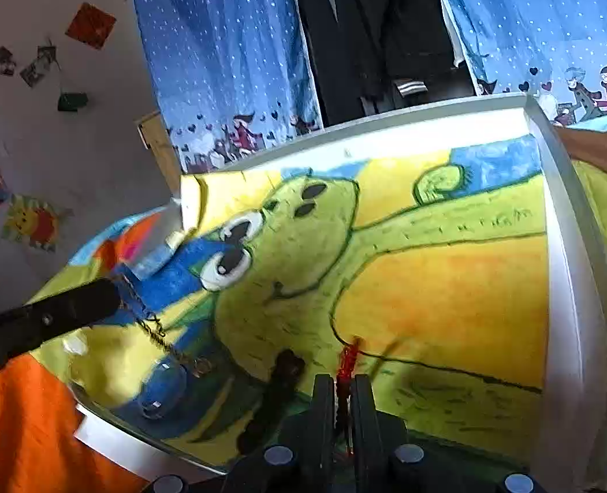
Q: What's the depth to the surface at [527, 212] (inches)? No need to be exact.
A: 7
Q: In this photo, does the surface at [333, 57] lie less than 20 inches from the point the shot was taken from? Write 1 for yes and 0 for no.
A: 0
Q: does the surface at [372, 120] exceed 6 inches in distance from the camera
Write 1 for yes and 0 for no.
A: 1
Q: The surface at [333, 57] to the surface at [581, 167], how far (inches)? No need to be exact.
A: 32
Q: What's the distance between the surface at [527, 212] and the surface at [418, 310] (inches)? No need to be exact.
A: 3
Q: Depth check: is the surface at [581, 167] in front of the surface at [60, 467] from the camera's point of view? Write 1 for yes and 0 for no.
A: 1
Q: what is distance of the surface at [418, 310] to the camera
I need it in inches. No need to be exact.
A: 7
Q: Estimate how far from the lens the surface at [261, 325] is. I need it in inches. No need to be exact.
A: 9
